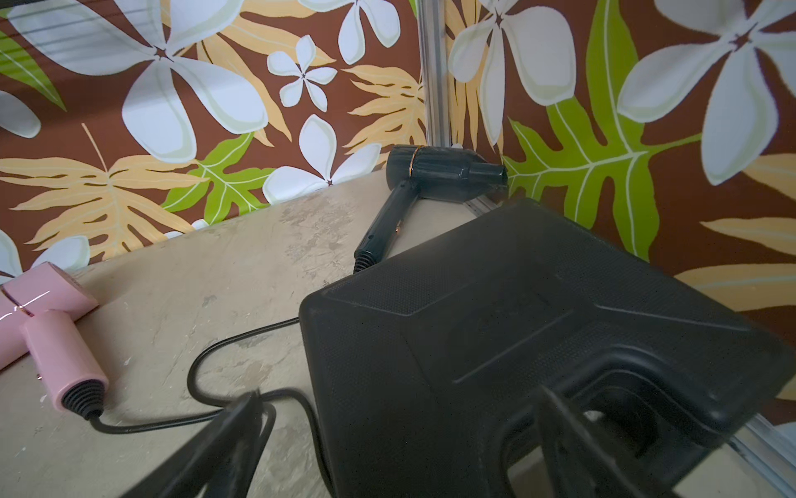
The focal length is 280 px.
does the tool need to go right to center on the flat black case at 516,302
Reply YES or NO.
YES
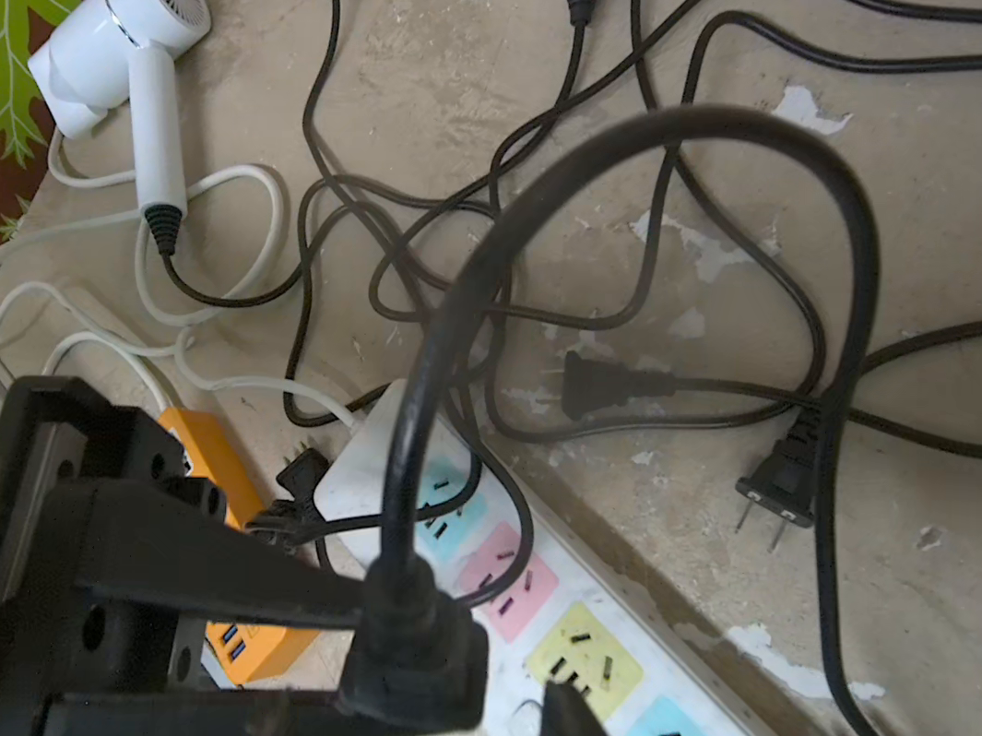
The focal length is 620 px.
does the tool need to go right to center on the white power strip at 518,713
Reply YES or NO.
YES
